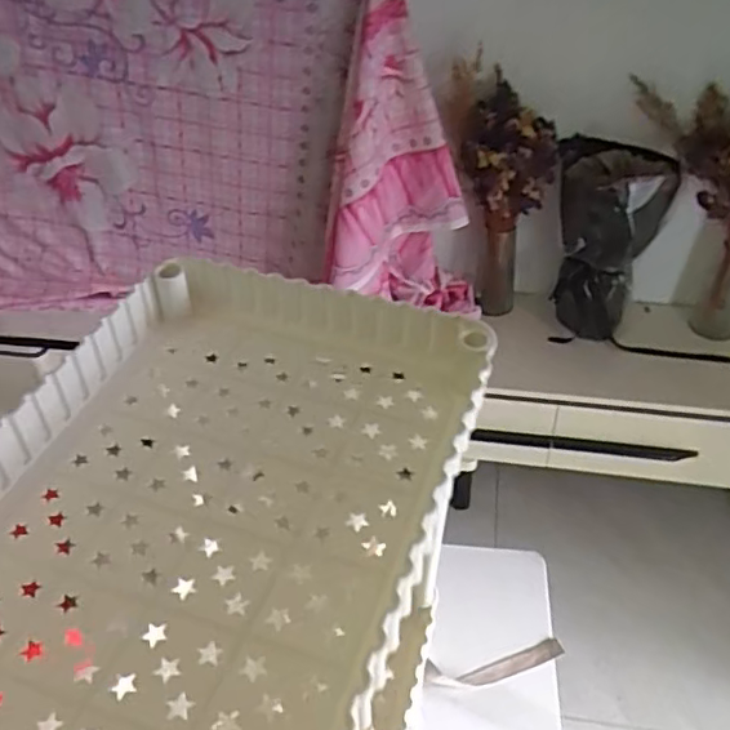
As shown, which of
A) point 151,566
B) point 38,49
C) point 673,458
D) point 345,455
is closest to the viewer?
point 151,566

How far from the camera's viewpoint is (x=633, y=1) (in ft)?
4.551

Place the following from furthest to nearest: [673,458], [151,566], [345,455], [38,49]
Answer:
[673,458]
[38,49]
[345,455]
[151,566]

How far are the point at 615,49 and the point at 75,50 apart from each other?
1.074 metres

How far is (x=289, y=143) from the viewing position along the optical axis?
1421 millimetres

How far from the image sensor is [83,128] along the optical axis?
4.906 feet

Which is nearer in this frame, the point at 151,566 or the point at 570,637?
the point at 151,566

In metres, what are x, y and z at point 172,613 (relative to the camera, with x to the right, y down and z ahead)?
(-0.076, 0.098, 0.284)

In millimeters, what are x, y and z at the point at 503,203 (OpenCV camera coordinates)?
(274, -320, 1423)

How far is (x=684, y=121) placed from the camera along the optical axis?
4.785ft

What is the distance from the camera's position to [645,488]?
164.9 centimetres

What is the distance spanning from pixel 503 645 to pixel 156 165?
114.7 cm

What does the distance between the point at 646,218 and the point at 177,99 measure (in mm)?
947

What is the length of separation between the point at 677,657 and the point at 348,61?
1342 mm

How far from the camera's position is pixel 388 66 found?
1262 millimetres

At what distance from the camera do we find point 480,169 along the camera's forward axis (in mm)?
1444

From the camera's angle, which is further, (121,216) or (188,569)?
(121,216)

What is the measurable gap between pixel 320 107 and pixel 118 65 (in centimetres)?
39.5

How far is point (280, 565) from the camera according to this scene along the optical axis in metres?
0.300

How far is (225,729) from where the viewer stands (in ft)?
0.817

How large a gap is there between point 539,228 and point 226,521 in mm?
1377

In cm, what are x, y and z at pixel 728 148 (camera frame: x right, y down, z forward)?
(70.3, -41.8, 139.4)

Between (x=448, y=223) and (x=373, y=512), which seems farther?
(x=448, y=223)
